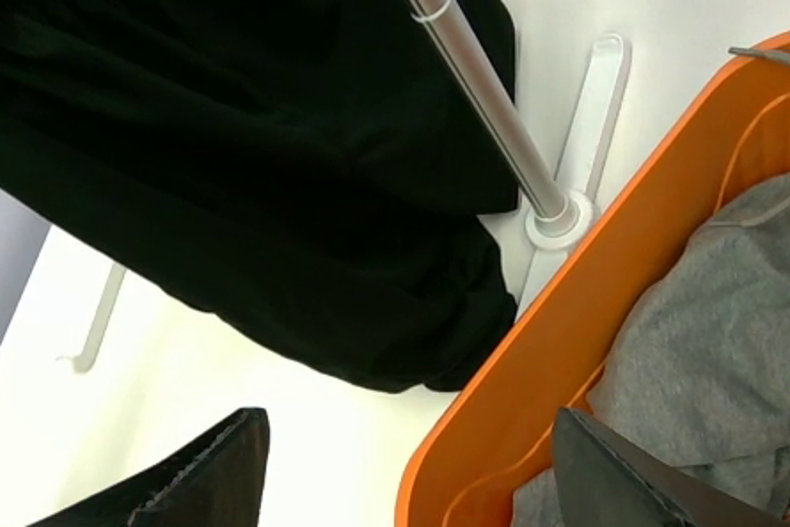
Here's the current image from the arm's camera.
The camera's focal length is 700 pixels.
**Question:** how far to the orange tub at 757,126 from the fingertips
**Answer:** It measures 36 cm.

